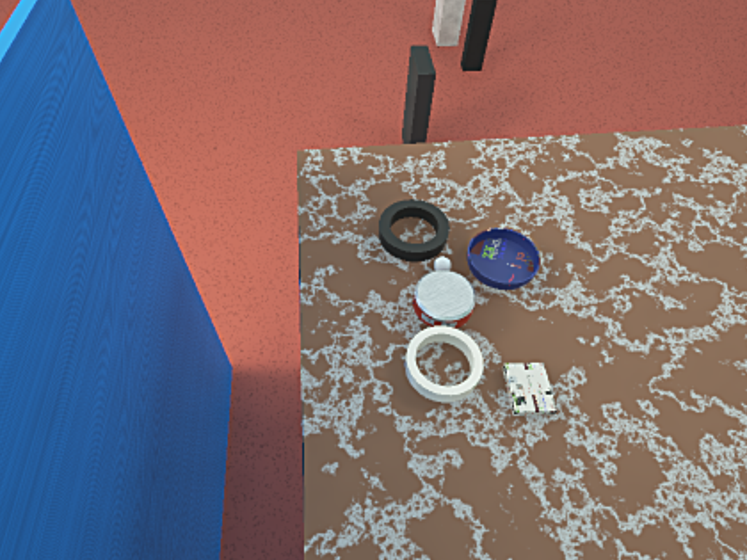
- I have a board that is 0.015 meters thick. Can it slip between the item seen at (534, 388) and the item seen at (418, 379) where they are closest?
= yes
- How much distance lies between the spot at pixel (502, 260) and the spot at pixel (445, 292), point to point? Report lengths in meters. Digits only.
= 0.134
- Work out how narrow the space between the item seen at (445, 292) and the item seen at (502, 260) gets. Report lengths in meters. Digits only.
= 0.029
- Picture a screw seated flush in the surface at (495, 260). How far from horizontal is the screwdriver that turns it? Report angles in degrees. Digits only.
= 90
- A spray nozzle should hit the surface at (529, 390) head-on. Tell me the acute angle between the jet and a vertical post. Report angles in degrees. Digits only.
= 0
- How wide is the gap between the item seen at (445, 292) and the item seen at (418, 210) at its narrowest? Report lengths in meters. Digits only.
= 0.042
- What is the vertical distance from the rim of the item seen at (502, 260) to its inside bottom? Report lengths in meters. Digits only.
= 0.019
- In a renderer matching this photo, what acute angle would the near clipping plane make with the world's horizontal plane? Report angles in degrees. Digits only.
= 35
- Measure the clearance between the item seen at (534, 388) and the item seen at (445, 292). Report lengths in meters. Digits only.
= 0.077
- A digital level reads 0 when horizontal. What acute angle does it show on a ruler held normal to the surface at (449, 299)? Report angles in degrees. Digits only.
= 90
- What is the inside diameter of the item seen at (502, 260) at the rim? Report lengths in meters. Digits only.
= 0.102
